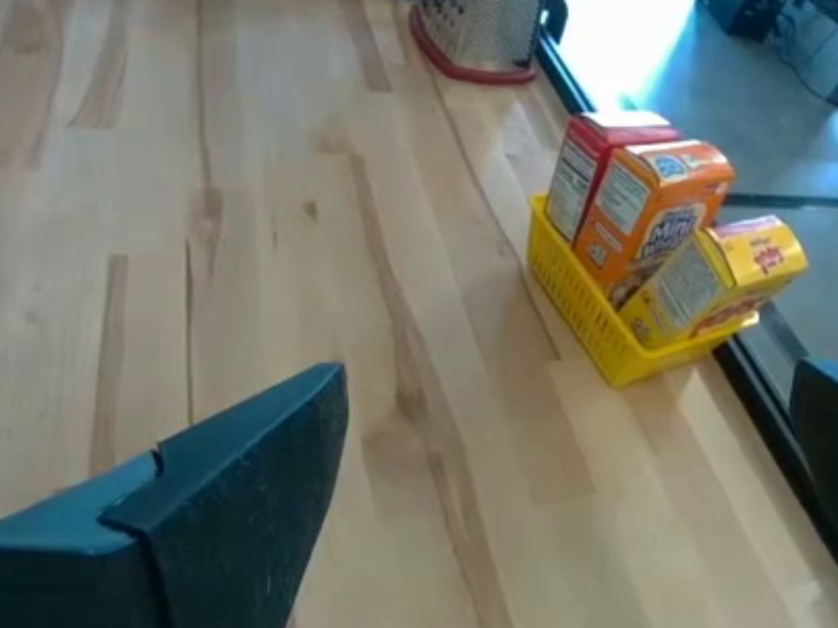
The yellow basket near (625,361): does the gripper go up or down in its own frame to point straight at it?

Move down.

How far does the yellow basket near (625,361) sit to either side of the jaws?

Roughly 0.056 metres right.

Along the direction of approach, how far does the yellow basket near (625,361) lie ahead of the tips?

Looks like 0.295 metres.

